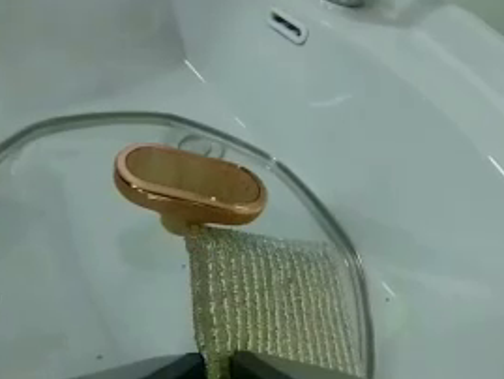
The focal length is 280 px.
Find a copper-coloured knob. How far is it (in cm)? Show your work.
Location: (190, 184)
Endpoints: (115, 175), (261, 210)
Size in the image = sqrt((261 - 115)^2 + (210 - 175)^2) = 150 px
Physical size: about 6.9 cm
Distance = focal length * physical size / size in the image = 280 * 6.9 / 150 = 12.9 cm
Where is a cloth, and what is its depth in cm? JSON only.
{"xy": [280, 303], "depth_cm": 12.7}
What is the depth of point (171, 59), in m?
0.367
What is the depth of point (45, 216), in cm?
25.3
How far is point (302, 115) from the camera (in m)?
0.248
